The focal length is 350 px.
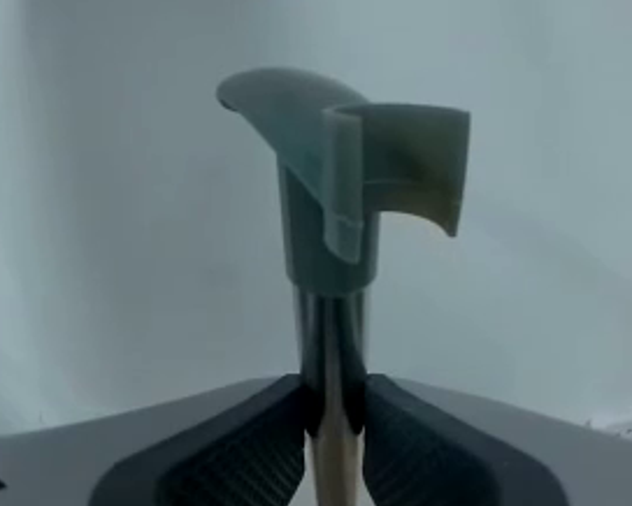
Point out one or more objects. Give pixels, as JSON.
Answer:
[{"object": "curved grip", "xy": [342, 170]}]

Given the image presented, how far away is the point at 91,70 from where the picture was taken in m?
0.20

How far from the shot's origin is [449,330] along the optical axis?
9.42 inches

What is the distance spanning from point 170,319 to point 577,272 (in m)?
0.30

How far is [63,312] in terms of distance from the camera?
0.973ft

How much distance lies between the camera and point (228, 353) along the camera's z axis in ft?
0.90

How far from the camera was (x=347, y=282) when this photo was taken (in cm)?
9.3

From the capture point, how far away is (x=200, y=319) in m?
0.27

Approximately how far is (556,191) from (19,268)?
1.495 ft

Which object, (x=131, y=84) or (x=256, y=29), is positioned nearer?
(x=256, y=29)

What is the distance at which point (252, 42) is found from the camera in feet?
0.60

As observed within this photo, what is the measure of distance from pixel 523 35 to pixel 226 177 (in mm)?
200

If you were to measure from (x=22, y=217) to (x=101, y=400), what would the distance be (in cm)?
20.0

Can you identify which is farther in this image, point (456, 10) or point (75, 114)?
point (75, 114)

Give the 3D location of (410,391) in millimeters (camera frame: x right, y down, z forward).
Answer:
(26, 40, 95)

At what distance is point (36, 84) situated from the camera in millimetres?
214

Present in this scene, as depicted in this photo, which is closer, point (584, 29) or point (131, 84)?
point (584, 29)

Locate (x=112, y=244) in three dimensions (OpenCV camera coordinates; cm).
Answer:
(-15.8, -0.4, 25.5)
